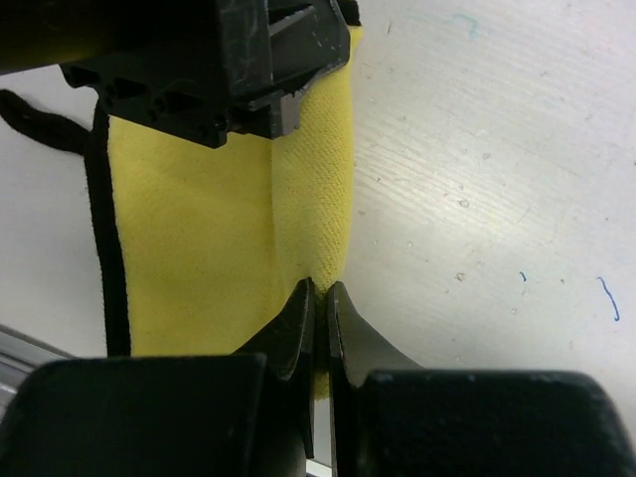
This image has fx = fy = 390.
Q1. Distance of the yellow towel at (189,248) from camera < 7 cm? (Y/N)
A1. N

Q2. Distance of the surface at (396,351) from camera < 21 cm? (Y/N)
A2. Y

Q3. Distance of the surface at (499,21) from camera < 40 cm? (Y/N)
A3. Y

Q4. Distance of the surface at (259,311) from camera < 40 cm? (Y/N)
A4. Y

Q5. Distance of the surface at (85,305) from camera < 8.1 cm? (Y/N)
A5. N

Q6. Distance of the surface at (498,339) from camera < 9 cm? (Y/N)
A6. N

